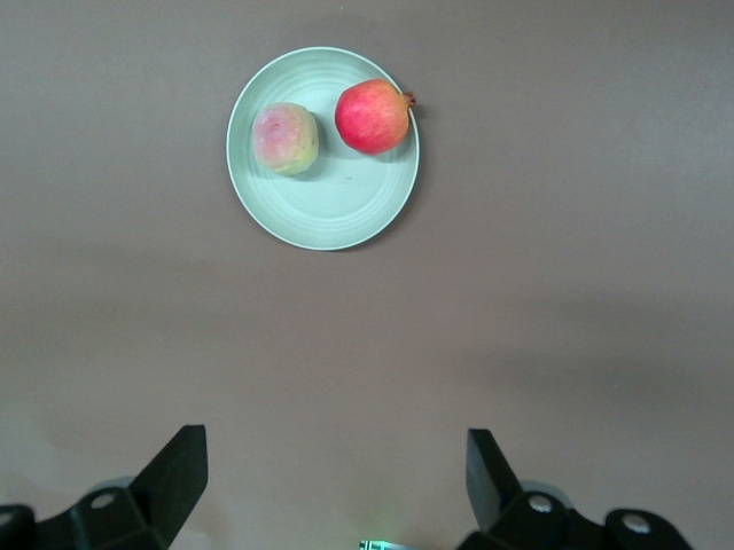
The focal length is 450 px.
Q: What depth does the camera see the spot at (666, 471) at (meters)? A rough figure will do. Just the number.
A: 0.56
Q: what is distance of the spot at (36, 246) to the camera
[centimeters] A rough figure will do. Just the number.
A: 62
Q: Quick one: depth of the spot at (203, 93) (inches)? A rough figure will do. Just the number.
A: 21
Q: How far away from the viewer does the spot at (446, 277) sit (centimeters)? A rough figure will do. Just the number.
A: 55
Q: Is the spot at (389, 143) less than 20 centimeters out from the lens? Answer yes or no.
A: no
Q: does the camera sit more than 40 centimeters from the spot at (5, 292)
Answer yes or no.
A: yes
